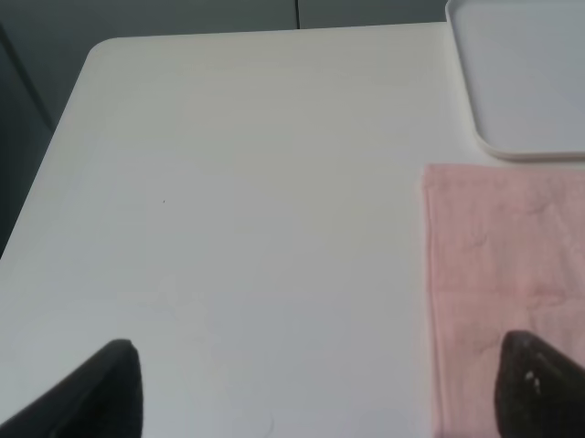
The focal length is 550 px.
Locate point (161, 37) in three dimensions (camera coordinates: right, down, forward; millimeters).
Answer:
(-152, -208, 651)

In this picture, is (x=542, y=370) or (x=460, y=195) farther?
(x=460, y=195)

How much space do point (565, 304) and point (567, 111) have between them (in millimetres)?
218

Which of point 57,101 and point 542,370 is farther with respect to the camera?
point 57,101

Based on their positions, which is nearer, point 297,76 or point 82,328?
point 82,328

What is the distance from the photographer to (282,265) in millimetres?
444

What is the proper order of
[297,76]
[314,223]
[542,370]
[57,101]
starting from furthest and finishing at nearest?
[57,101] > [297,76] > [314,223] > [542,370]

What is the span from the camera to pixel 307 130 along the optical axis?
541mm

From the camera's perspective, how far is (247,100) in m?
0.57

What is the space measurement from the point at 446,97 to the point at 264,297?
0.28 meters

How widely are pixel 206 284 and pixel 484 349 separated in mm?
211

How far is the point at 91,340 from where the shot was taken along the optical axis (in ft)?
1.35

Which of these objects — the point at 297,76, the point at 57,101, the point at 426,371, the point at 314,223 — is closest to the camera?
the point at 426,371

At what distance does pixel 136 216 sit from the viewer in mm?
484

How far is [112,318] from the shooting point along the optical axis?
0.42 metres

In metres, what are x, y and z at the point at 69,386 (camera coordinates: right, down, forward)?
(-0.035, 0.027, 0.087)

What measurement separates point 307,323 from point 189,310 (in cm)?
9.0

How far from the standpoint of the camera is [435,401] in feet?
1.21

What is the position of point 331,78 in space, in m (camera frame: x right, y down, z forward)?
(0.042, -0.147, 0.589)

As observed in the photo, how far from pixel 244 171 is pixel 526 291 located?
0.26 metres

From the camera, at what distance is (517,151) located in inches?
19.68

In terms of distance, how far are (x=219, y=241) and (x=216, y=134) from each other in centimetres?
13.1

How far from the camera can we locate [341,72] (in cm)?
59.4
